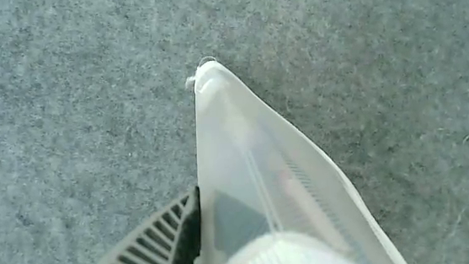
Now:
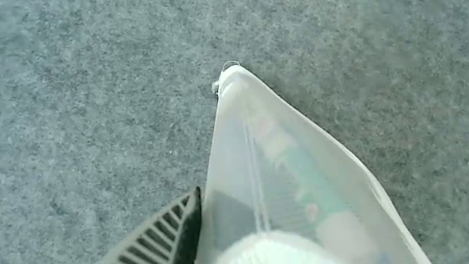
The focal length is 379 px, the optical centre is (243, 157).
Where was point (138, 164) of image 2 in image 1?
[99, 169]
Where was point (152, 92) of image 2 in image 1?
[106, 98]
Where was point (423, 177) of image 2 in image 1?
[378, 155]
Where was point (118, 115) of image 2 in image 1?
[75, 124]
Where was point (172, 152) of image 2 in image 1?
[131, 154]
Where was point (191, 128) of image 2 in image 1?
[147, 130]
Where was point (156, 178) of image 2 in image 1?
[118, 181]
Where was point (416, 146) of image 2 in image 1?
[368, 126]
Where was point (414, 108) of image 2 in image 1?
[363, 90]
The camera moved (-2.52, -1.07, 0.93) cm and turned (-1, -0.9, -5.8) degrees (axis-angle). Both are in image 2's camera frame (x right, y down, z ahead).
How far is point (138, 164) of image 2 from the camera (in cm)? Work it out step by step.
Same point in image 1: (99, 169)
Lens distortion: small
Corrected for the turn = (99, 169) rotated by (1, 0.9, 5.8) degrees = (106, 148)
Disparity in x = 106 - 138 = -32 px
Pixels from centre = 106 - 243 = -137 px
Depth = (focal length * move right - pixels from centre * move ahead) / disparity = (379 * (-2.52) - (-137) * 0.93) / (-32) = (-955.08 - (-127.41)) / (-32) = -827.67 / (-32) = 25.9 cm
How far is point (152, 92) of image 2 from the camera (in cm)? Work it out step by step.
Same point in image 1: (106, 98)
Lens distortion: small
Corrected for the turn = (106, 98) rotated by (1, 0.9, 5.8) degrees = (119, 78)
Disparity in x = 119 - 152 = -33 px
Pixels from centre = 119 - 243 = -124 px
Depth = (focal length * move right - pixels from centre * move ahead) / disparity = (379 * (-2.52) - (-124) * 0.93) / (-33) = (-955.08 - (-115.32)) / (-33) = -839.76 / (-33) = 25.4 cm
